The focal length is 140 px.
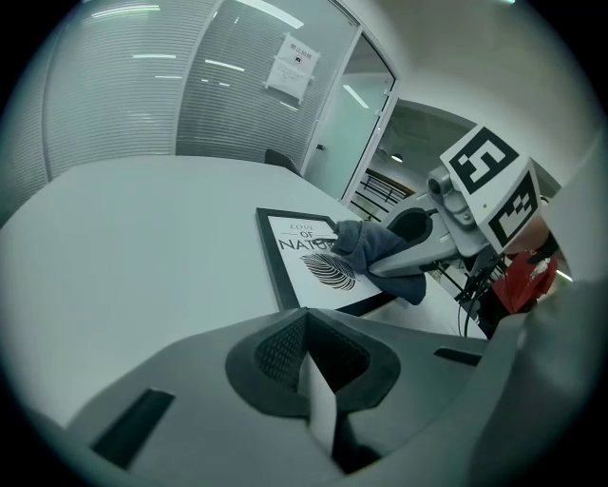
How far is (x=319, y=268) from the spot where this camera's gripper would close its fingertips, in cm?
6.7

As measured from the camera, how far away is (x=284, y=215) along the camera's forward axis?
0.817 feet

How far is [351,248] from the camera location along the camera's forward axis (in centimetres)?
15.0

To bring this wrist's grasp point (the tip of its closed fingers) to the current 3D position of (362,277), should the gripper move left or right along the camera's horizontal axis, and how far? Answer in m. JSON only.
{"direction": "right", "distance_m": 0.072}

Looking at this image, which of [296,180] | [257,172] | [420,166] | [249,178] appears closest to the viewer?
[249,178]

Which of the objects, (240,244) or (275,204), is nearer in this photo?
(240,244)

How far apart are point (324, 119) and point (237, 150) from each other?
0.847m

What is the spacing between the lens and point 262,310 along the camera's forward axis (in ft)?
0.363

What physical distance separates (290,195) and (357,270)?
0.265 m

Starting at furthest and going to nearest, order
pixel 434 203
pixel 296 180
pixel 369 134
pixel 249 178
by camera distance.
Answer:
pixel 369 134, pixel 296 180, pixel 249 178, pixel 434 203

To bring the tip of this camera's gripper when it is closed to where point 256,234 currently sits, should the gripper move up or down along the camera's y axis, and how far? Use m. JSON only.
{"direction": "up", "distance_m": 0.061}

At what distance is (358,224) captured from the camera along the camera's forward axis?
6.16 inches

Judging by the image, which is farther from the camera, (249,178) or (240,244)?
(249,178)

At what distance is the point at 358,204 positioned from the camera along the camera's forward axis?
8.005ft

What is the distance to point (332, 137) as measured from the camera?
1762mm

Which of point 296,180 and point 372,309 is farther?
point 296,180

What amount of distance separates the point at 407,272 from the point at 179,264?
0.779 ft

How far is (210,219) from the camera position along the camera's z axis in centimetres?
18.0

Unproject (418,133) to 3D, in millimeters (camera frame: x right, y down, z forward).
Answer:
(2751, -2567, 2424)

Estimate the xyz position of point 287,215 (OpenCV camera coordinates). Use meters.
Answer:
(-0.029, -0.044, 0.252)

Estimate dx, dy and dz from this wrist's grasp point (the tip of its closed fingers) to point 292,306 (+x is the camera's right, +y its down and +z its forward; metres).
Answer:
(-0.018, 0.005, 0.010)

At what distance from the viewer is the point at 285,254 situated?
17.4 centimetres

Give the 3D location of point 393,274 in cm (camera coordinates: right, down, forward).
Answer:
(10.6, 4.0, 15.1)

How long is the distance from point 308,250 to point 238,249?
3.53 inches

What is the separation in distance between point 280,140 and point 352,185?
1.439m

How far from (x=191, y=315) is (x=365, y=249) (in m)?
0.171

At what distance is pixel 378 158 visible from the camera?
3567 millimetres
